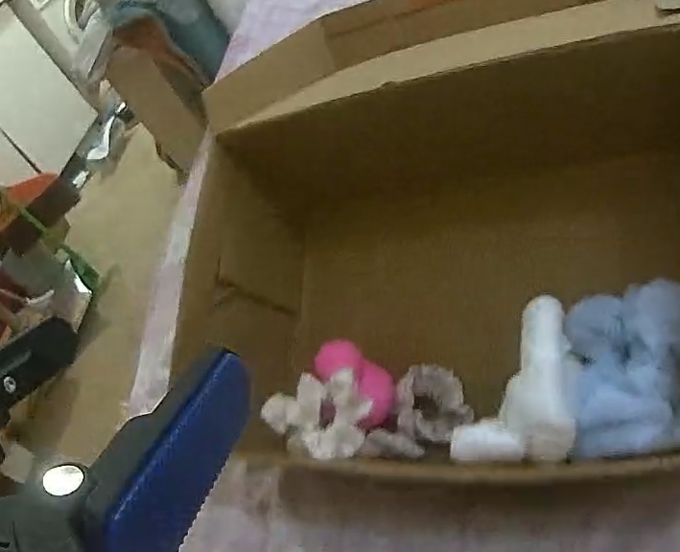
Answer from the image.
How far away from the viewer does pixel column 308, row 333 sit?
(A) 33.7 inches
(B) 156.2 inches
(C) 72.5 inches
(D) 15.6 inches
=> D
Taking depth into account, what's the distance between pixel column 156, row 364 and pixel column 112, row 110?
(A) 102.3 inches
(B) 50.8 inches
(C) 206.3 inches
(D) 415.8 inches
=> A
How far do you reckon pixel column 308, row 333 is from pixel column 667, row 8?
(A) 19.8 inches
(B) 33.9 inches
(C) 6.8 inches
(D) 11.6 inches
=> D
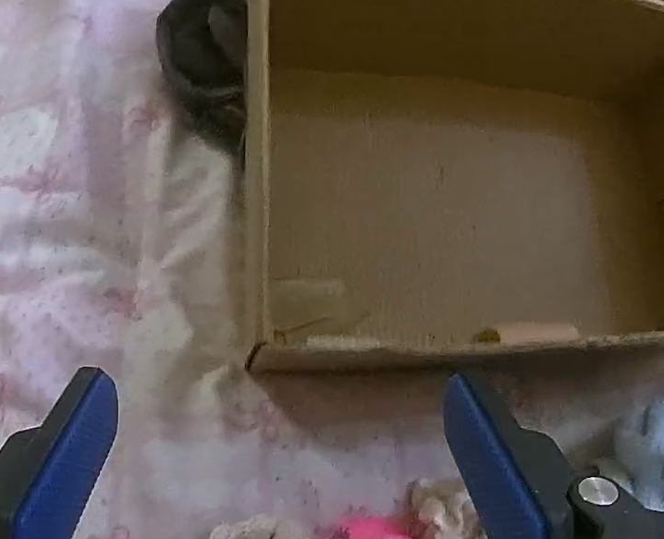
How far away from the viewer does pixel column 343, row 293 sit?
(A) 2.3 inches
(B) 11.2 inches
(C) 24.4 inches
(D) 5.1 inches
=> B
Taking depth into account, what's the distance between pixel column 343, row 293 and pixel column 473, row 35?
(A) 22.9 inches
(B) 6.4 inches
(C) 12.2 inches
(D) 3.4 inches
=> B
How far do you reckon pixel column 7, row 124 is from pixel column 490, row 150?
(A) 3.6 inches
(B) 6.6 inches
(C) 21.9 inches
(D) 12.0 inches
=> D
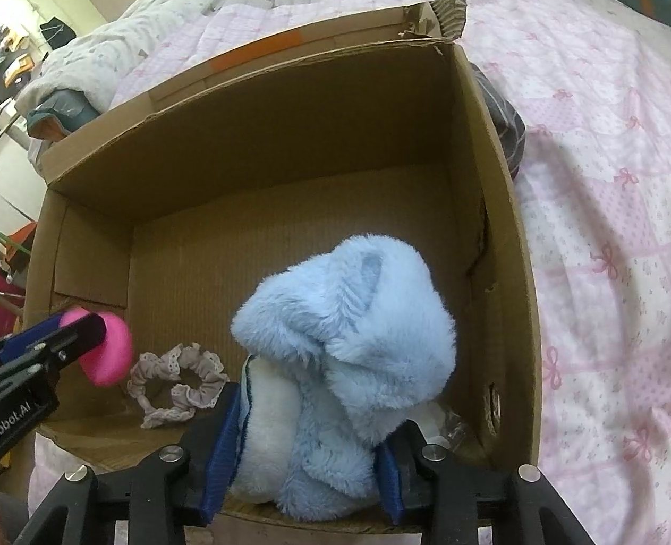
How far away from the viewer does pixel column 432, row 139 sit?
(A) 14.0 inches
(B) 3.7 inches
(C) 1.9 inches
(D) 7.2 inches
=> D
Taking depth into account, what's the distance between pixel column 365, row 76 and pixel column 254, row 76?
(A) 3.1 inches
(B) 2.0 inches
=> B
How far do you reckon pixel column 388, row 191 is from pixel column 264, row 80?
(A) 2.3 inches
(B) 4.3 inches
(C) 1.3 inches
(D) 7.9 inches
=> B
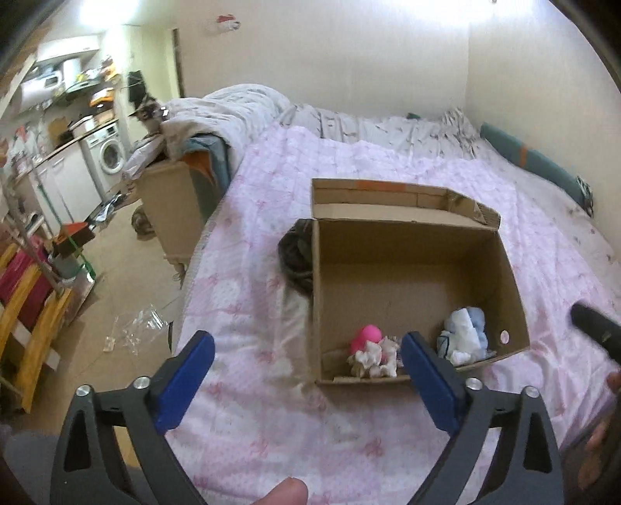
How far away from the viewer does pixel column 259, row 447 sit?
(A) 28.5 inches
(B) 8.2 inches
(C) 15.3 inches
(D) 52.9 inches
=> B
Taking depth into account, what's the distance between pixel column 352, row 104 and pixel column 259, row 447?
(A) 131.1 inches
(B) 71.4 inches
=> B
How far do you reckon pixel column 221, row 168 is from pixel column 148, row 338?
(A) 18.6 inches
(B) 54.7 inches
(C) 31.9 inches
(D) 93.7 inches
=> C
